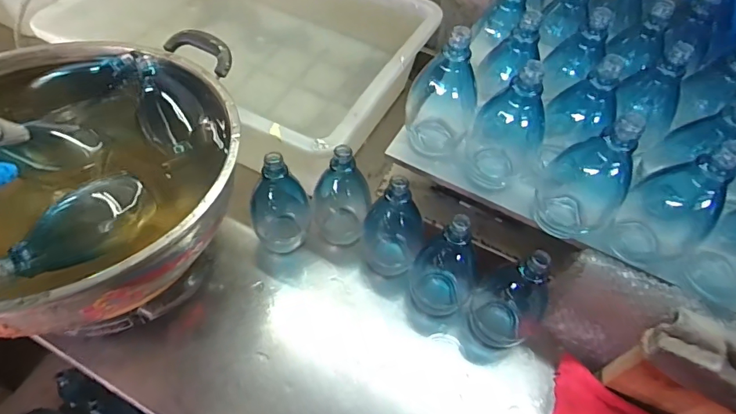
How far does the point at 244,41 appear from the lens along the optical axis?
0.755 meters

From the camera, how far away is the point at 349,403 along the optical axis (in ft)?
1.537

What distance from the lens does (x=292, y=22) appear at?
789 millimetres

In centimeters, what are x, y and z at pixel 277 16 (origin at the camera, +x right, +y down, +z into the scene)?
(-16.3, -34.3, 79.3)

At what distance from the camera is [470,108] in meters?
0.477

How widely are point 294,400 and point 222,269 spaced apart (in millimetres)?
185

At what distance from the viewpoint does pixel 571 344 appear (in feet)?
1.678

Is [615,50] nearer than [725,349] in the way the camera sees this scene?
No

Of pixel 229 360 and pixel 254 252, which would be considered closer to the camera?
pixel 229 360

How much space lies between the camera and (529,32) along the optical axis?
449mm

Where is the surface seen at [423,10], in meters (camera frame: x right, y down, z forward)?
(0.086, -0.307, 0.691)

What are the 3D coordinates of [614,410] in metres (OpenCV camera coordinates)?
(0.253, 0.210, 0.468)

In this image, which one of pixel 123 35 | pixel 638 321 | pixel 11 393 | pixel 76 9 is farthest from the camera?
pixel 11 393

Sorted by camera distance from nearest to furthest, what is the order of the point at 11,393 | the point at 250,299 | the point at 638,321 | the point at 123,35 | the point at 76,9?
the point at 638,321 < the point at 250,299 < the point at 76,9 < the point at 123,35 < the point at 11,393

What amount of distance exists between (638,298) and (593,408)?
137 millimetres

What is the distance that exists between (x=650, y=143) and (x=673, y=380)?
24.2cm

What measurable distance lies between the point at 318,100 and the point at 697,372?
565mm

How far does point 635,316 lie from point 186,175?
1.584 ft

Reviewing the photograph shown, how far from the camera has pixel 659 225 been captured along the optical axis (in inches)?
18.44

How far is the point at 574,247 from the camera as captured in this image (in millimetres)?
482

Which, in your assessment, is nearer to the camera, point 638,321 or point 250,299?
point 638,321

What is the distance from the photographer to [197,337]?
20.09 inches

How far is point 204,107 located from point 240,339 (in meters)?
0.263
